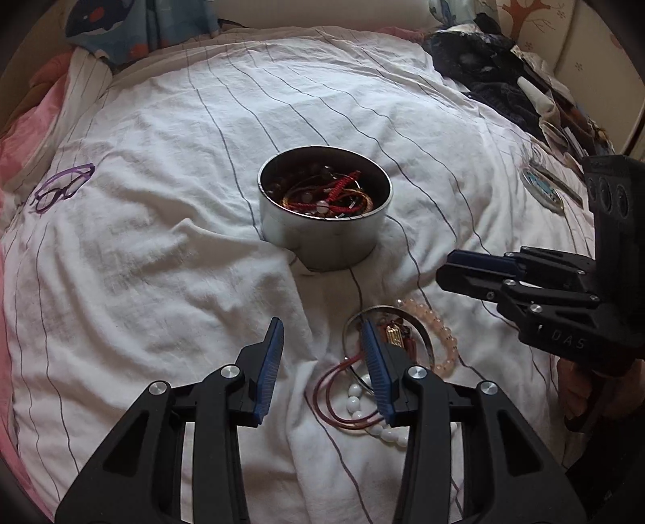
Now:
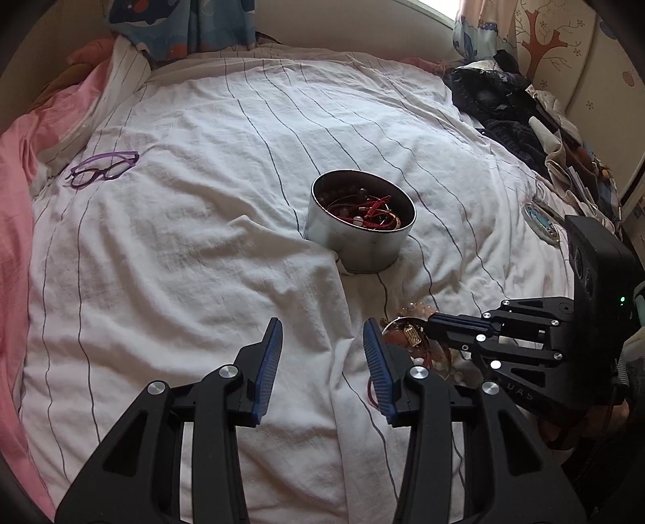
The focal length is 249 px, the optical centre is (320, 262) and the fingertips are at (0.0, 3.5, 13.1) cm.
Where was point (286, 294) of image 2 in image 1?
[230, 311]
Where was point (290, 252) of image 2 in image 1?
[237, 257]
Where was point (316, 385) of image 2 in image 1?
[275, 420]
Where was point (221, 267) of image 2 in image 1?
[164, 284]
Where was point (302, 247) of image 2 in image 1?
[250, 249]
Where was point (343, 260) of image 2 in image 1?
[303, 258]
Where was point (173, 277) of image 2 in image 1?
[118, 301]
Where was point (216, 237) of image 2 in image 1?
[156, 249]
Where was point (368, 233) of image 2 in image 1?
[328, 223]
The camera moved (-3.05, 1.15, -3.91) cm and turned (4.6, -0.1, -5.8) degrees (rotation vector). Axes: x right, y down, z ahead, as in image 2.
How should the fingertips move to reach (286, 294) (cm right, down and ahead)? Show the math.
Match in image 1: (230, 311)
Lens distortion: small
Corrected for the turn = (230, 311) rotated by (-4.6, 0.1, 5.8) degrees = (223, 322)
Parallax in x = 223 - 286 = -63 px
Pixels from centre = 223 - 320 = -97 px
Depth = (focal length * move right - pixels from centre * move ahead) / parallax = (249 * (-3.05) - (-97) * (-3.91)) / (-63) = (-759.45 - 379.27) / (-63) = -1138.72 / (-63) = 18.1 cm
Right of the camera = (x - centre x) * depth / focal length = (286 - 320) * 18.1 / 249 = -2.5 cm
Down from the camera = (y - centre y) * depth / focal length = (294 - 262) * 18.1 / 249 = 2.3 cm
Offset = (right, down, depth) - fingertips = (-2.5, 2.3, 18.1) - (0.0, 3.5, 13.1) = (-2.5, -1.2, 5.0) cm
Between the fingers? no
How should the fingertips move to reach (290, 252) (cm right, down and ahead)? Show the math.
Match in image 1: (237, 257)
Lens distortion: small
Corrected for the turn = (237, 257) rotated by (-4.6, 0.1, 5.8) degrees = (237, 269)
Parallax in x = 237 - 290 = -53 px
Pixels from centre = 237 - 320 = -83 px
Depth = (focal length * move right - pixels from centre * move ahead) / parallax = (249 * (-3.05) - (-83) * (-3.91)) / (-53) = (-759.45 - 324.53) / (-53) = -1083.98 / (-53) = 20.5 cm
Right of the camera = (x - centre x) * depth / focal length = (290 - 320) * 20.5 / 249 = -2.5 cm
Down from the camera = (y - centre y) * depth / focal length = (252 - 262) * 20.5 / 249 = -0.8 cm
Offset = (right, down, depth) - fingertips = (-2.5, -0.8, 20.5) - (0.0, 3.5, 13.1) = (-2.5, -4.3, 7.4) cm
Between the fingers? no
